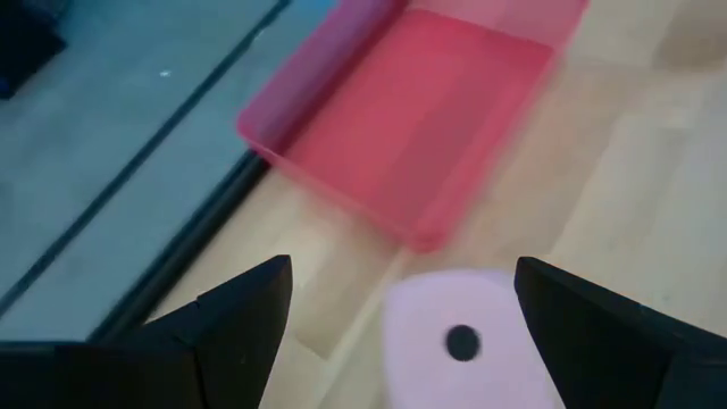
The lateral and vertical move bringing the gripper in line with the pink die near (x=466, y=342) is 36 mm to the right and 61 mm down.
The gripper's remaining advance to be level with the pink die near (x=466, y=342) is 42 mm.
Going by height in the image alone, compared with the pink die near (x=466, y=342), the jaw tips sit higher.
